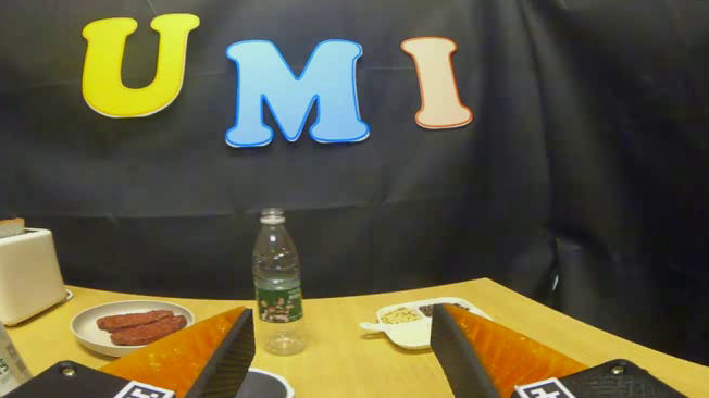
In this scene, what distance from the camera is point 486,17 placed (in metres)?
0.965

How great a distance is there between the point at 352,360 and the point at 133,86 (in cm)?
82.7

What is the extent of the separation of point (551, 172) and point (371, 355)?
2.750ft

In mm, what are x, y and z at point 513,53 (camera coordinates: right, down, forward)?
(495, -501, 934)

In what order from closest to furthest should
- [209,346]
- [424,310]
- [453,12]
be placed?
1. [209,346]
2. [424,310]
3. [453,12]

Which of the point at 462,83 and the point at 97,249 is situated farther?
the point at 462,83

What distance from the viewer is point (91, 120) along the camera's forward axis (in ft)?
2.243

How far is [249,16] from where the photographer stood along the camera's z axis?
31.23 inches

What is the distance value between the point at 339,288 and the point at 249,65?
0.679 m

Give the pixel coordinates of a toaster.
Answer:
(10, 273)

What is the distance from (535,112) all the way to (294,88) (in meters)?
0.703

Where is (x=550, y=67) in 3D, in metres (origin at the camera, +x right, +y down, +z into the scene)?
(0.600, -0.441, 0.894)

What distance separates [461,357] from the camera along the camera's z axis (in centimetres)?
10.9

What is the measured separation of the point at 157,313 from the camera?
0.518 m

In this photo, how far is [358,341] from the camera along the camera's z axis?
48.1 centimetres

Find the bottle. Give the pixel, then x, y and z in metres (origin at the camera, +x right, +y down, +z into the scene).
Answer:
[277, 282], at (-0.099, 0.126, 0.447)

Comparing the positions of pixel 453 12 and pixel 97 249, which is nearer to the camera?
pixel 97 249

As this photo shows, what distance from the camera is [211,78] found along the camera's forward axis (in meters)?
0.775

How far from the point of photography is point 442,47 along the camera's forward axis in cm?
93.4
